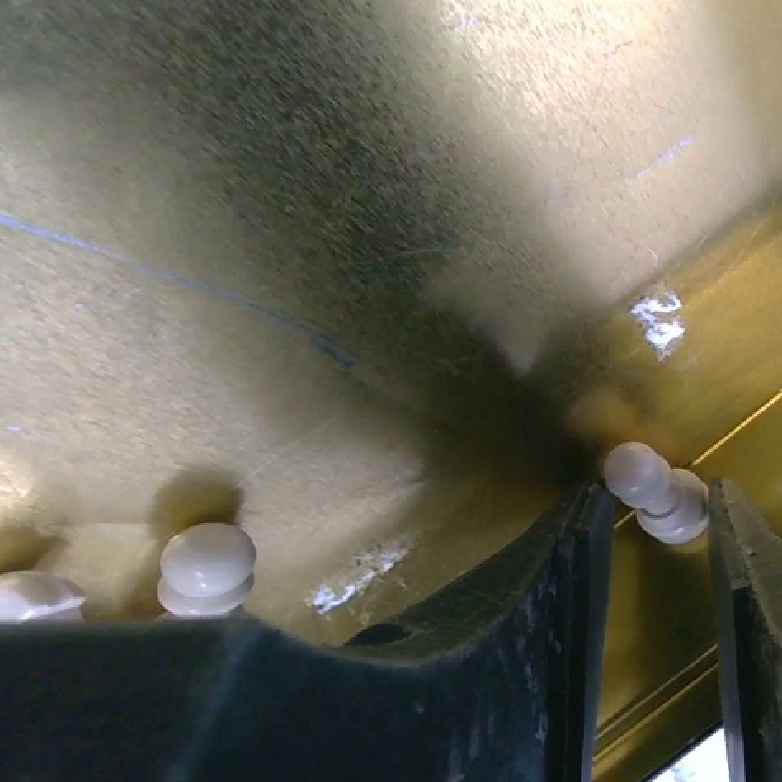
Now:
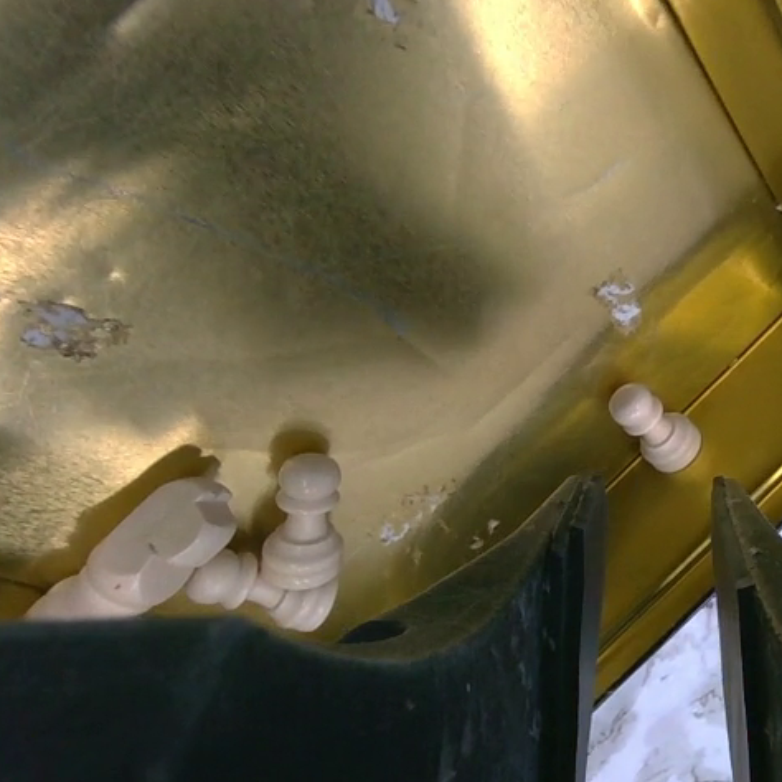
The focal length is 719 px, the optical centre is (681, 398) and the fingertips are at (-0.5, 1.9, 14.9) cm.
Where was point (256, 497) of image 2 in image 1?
[132, 577]
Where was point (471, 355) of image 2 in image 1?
[448, 393]
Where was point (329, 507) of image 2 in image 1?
[236, 602]
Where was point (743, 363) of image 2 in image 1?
out of view
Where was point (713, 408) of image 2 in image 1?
[738, 453]
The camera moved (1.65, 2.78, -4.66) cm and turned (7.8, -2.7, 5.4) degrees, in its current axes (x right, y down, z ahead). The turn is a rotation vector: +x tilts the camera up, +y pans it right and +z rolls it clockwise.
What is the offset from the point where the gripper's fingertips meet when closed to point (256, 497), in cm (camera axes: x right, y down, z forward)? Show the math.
Same point in image 1: (132, 577)
Lens distortion: small
Without the rotation = (132, 577) rotated by (-7.8, 2.7, -5.4) degrees = (183, 728)
Shift in y = 728 - 497 = 231 px
Pixels from centre = 728 - 398 = 330 px
Depth = (focal length × move down - pixels from centre × move ahead) / shift = (719 × 2.78 - 330 × (-4.66)) / 231 = (1998.82 - (-1537.8)) / 231 = 3536.62 / 231 = 15.3 cm
Right of the camera = (x - centre x) × depth / focal length = (256 - 681) × 15.3 / 719 = -9.0 cm
Down from the camera = (y - centre y) × depth / focal length = (497 - 398) × 15.3 / 719 = 2.1 cm
Offset = (right, down, depth) - fingertips = (-9.0, 2.1, 15.3) - (-0.5, 1.9, 14.9) = (-8.5, 0.2, 0.4) cm
Is that point where the fingertips would close? no
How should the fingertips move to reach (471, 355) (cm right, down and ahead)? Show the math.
Same point in image 1: (448, 393)
Lens distortion: small
Without the rotation = (448, 393) rotated by (-7.8, 2.7, -5.4) degrees = (488, 511)
Shift in y = 511 - 355 = 156 px
Pixels from centre = 511 - 398 = 113 px
Depth = (focal length × move down - pixels from centre × move ahead) / shift = (719 × 2.78 - 113 × (-4.66)) / 156 = (1998.82 - (-526.58)) / 156 = 2525.4 / 156 = 16.2 cm
Right of the camera = (x - centre x) × depth / focal length = (471 - 681) × 16.2 / 719 = -4.7 cm
Down from the camera = (y - centre y) × depth / focal length = (355 - 398) × 16.2 / 719 = -1.0 cm
Offset = (right, down, depth) - fingertips = (-4.7, -1.0, 16.2) - (-0.5, 1.9, 14.9) = (-4.2, -2.9, 1.3) cm
Is that point where the fingertips would close? no
